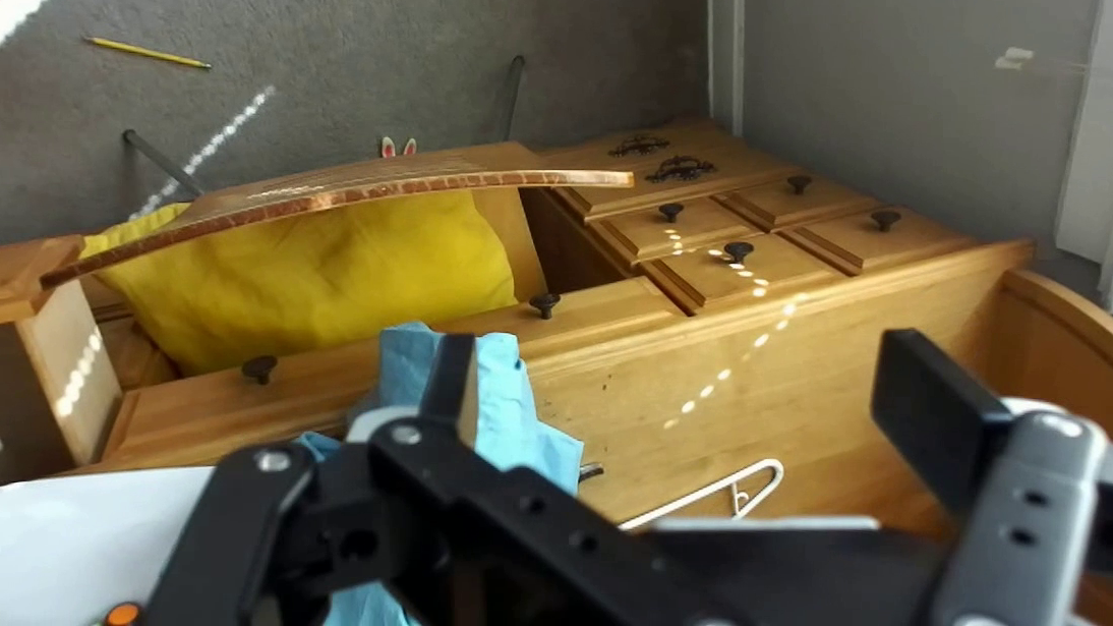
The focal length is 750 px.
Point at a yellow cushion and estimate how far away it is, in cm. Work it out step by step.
Position in the image: (323, 280)
Edges: (136, 318), (498, 240)
Size in the image = sqrt((498 - 136)^2 + (318 - 240)^2) = 370 px
Real size ≈ 39.7 cm
Depth = focal length * real size / size in the image = 750 * 39.7 / 370 = 80.5 cm
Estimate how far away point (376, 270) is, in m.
0.813
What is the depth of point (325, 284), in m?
0.801
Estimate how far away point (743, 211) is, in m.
0.932
